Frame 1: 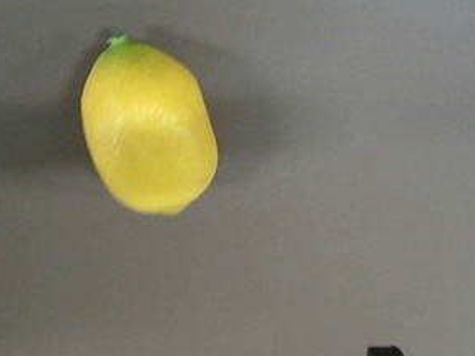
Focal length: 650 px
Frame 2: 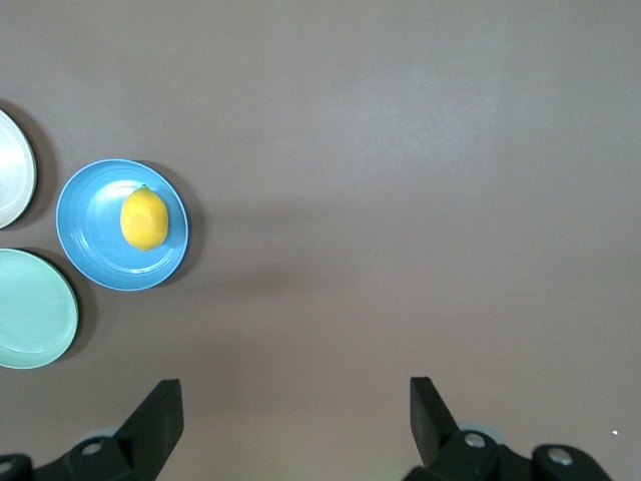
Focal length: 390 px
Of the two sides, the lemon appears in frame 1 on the left.
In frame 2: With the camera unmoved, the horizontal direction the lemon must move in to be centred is right.
